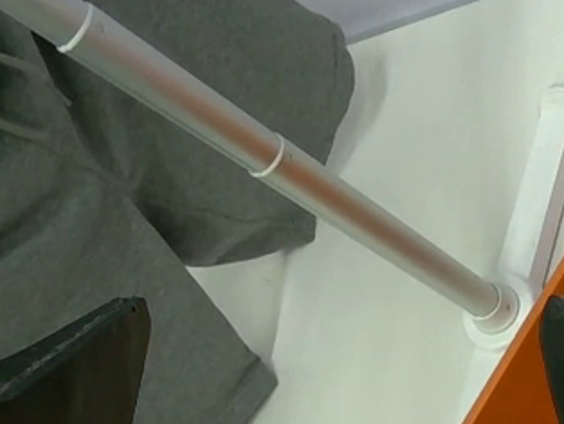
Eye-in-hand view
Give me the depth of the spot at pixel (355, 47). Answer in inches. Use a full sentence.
The photo places the spot at pixel (355, 47) at a depth of 29.7 inches.
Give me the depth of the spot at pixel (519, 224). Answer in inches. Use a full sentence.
The photo places the spot at pixel (519, 224) at a depth of 19.8 inches.
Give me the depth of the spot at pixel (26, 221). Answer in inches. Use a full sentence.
The photo places the spot at pixel (26, 221) at a depth of 18.4 inches.
